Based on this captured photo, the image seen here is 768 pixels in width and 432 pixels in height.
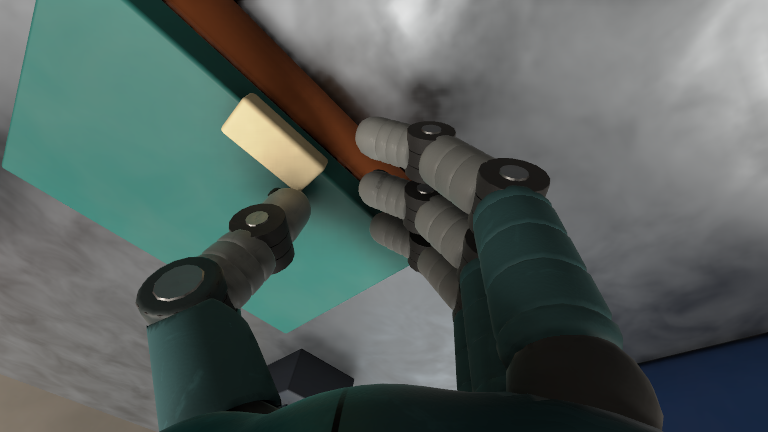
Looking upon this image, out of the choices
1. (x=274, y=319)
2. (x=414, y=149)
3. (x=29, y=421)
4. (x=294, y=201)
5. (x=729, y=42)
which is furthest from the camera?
(x=29, y=421)

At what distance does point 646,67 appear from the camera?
0.164 m

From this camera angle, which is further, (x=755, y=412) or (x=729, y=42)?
(x=755, y=412)

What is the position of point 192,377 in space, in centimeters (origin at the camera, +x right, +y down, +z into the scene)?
(-4.3, 3.6, 7.1)

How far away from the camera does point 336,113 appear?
183mm

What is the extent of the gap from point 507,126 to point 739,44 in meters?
0.109

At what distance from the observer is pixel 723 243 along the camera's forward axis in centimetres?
22.5

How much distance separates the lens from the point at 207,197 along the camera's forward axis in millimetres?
159

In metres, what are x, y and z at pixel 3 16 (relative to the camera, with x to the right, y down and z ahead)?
(-0.224, -0.117, 0.185)

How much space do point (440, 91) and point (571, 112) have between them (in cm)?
7.6

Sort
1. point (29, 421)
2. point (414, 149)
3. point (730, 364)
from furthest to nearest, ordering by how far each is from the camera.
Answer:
point (29, 421)
point (730, 364)
point (414, 149)

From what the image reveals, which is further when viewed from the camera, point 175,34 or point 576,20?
point 576,20

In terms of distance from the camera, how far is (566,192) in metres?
0.214

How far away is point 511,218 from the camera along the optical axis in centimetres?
6.6

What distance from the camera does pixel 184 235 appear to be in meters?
0.179

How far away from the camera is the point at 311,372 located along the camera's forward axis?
377 mm

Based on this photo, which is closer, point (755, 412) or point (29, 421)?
point (755, 412)

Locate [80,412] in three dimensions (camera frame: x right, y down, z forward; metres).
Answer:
(-2.274, 1.472, 2.364)

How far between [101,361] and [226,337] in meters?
0.590

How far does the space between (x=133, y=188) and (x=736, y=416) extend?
0.457 meters

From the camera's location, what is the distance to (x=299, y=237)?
16.9 centimetres

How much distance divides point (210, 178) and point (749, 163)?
30.4cm

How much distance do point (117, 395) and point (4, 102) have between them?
57.0cm
